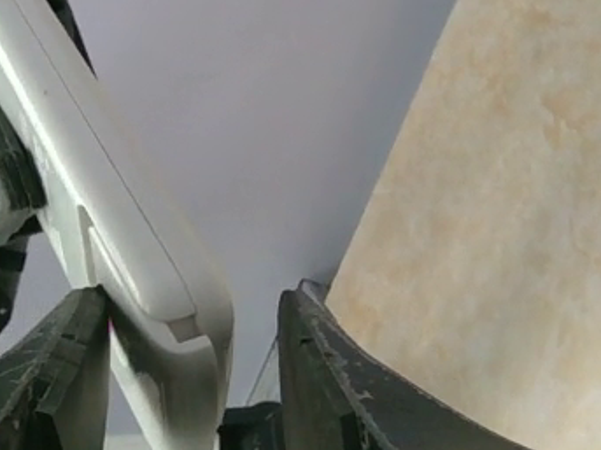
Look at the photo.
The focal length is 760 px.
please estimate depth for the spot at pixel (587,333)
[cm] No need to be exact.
48 cm

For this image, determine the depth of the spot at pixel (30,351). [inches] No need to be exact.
4 in

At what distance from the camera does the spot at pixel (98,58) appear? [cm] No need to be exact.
70 cm

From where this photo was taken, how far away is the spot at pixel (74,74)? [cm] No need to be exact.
15 cm

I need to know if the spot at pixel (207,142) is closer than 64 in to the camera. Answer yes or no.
yes

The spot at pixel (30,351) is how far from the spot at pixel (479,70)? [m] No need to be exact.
0.60 m

